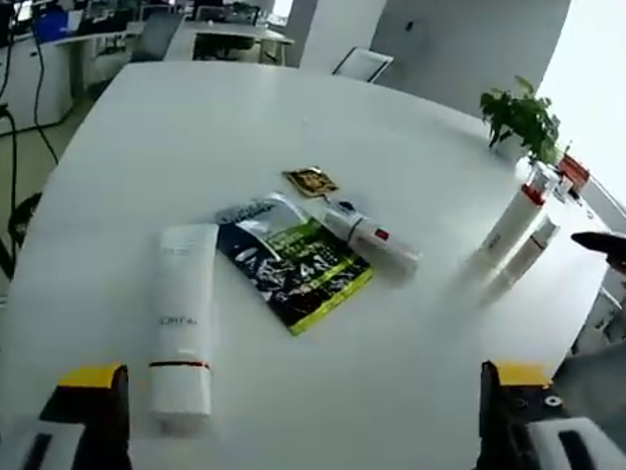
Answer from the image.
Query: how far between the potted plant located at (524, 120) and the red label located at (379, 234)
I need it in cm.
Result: approx. 95.0 cm
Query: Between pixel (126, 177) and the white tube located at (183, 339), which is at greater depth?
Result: pixel (126, 177)
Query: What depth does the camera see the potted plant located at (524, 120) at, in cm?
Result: approx. 79.7 cm
